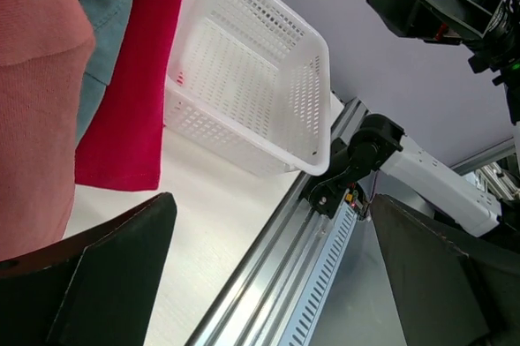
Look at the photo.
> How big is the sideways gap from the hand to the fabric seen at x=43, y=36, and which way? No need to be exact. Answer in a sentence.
That's 3 inches to the left.
